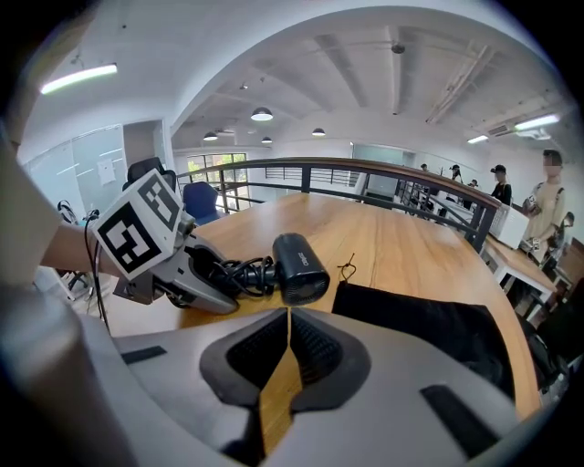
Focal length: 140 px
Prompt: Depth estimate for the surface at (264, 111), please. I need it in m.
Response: 2.33

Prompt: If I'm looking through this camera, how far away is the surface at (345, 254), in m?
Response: 0.31

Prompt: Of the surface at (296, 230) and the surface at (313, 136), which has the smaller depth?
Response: surface at (296, 230)

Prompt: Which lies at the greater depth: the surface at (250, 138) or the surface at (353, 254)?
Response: surface at (250, 138)

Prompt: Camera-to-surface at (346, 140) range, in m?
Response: 4.84

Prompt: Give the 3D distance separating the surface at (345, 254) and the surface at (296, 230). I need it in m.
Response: 0.16

